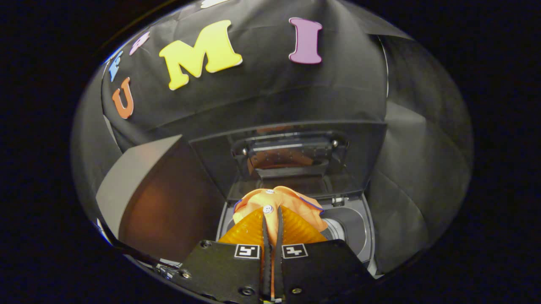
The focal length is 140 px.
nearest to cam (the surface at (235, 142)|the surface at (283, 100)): The surface at (235, 142).
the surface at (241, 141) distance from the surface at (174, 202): 21 centimetres.
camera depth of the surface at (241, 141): 22 centimetres.
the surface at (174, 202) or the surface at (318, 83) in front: The surface at (174, 202).
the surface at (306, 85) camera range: 52 centimetres.
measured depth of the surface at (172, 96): 45 centimetres.
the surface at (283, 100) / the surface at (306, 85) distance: 13 centimetres.
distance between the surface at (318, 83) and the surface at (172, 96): 69 centimetres.
